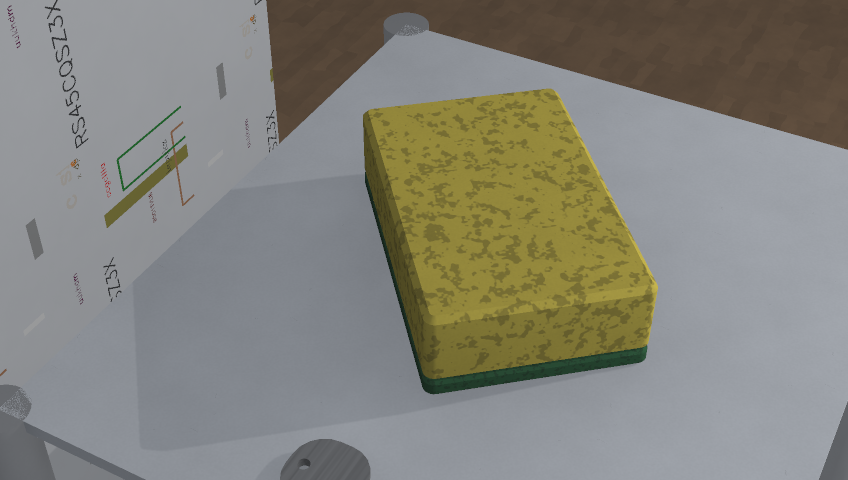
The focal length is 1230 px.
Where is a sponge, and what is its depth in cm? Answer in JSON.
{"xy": [503, 242], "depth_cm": 38.8}
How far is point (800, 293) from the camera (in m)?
0.419
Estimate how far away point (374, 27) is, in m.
2.455
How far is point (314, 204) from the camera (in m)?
0.455
